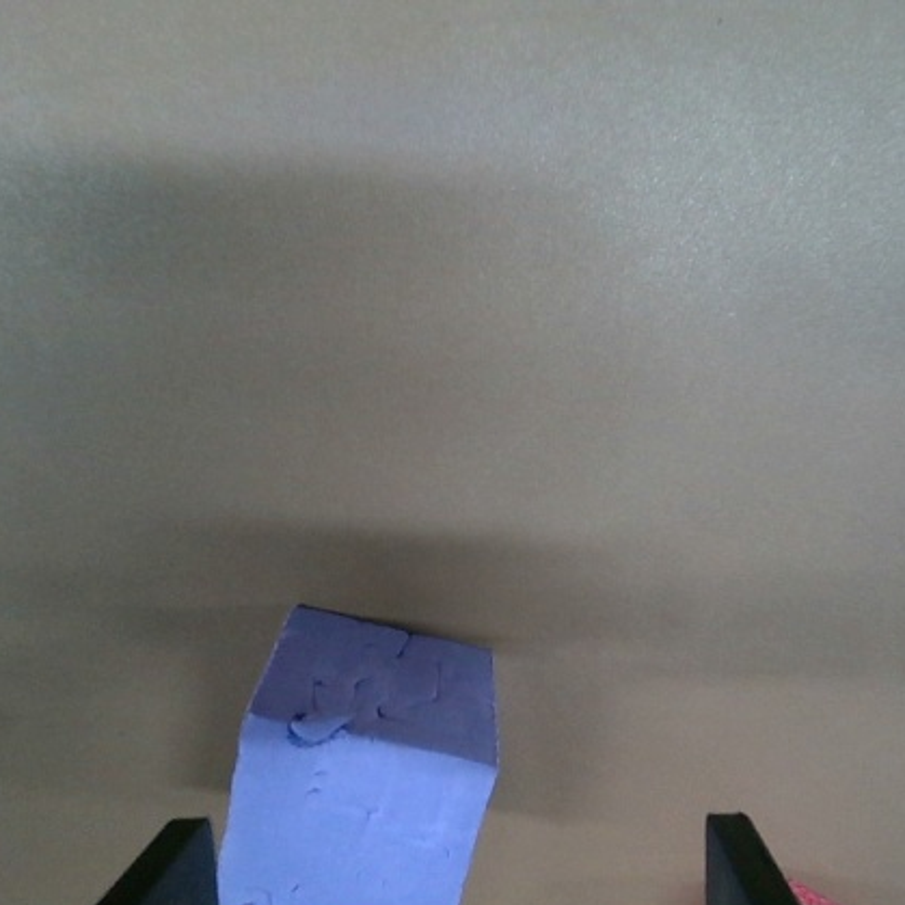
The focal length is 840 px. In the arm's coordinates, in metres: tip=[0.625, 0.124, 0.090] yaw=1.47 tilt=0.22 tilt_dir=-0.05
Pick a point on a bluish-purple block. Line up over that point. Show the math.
Bluish-purple block: at (366, 772)
Going straight down, the gripper lands at: (473, 618)
Error right in the image ≈ -0.025 m
Error up in the image ≈ -0.013 m
Image right, in the arm's axes = (cos(yaw), sin(yaw)) = (cos(1.47), sin(1.47)) = (0.101, 0.995)
Image up, in the arm's axes = (-sin(yaw), cos(yaw)) = (-0.995, 0.101)
Move = error right × image right + error up × image up = -0.025 × (0.101, 0.995) + (-0.013) × (-0.995, 0.101) = (0.010, -0.026) m
Target = tip + move = (0.625, 0.124) + (0.010, -0.026) = (0.635, 0.098) m
Distance to move = √(0.010² + (-0.026)²) = 0.028 m
Lined up already (within 0.02 m)? 0.028 ≥ 0.02, so no
